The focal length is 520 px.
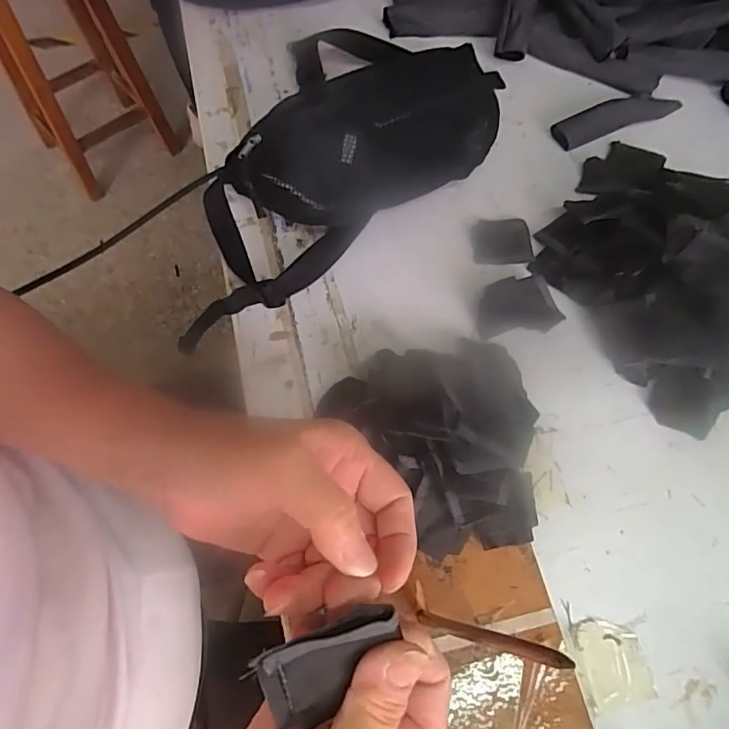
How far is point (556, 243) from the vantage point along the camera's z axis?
46.7 cm

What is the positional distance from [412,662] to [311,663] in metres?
0.04

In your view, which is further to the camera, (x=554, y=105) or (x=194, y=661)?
(x=554, y=105)

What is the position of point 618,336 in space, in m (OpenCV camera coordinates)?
(0.211, -0.024, 0.434)

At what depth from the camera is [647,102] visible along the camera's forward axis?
0.55 m

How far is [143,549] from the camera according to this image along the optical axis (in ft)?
1.12

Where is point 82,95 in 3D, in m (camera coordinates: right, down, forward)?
(-0.889, -0.848, 1.585)

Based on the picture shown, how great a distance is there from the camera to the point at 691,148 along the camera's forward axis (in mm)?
560

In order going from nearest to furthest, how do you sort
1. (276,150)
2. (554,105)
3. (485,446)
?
(485,446) → (276,150) → (554,105)

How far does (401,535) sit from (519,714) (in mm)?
208

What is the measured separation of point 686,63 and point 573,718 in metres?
0.64

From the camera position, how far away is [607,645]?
36.7 centimetres

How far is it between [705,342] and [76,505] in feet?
1.46

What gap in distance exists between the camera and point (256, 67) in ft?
1.88

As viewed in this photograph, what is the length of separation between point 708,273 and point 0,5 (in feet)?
4.39

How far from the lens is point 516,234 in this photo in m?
0.49

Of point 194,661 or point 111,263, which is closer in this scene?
point 194,661

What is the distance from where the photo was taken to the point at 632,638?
0.37 meters

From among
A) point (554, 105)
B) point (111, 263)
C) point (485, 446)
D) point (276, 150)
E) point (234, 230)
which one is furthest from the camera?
point (111, 263)

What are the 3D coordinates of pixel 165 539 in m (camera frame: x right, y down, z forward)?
(-0.139, 0.122, 0.361)

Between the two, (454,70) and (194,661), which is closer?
(194,661)

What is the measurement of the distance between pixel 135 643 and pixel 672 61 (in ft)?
2.42

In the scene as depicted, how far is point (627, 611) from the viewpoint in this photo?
1.233ft
